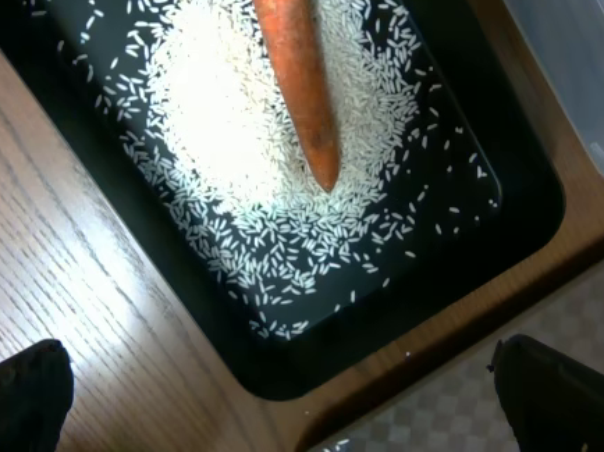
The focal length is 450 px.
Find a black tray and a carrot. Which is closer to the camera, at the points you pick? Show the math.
Black tray: at (279, 367), depth ≈ 25.1 cm
Carrot: at (279, 4), depth ≈ 20.7 cm
Depths: 20.7 < 25.1
Answer: carrot
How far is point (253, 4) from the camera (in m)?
0.214
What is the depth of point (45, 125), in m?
0.236
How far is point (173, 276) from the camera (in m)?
0.235
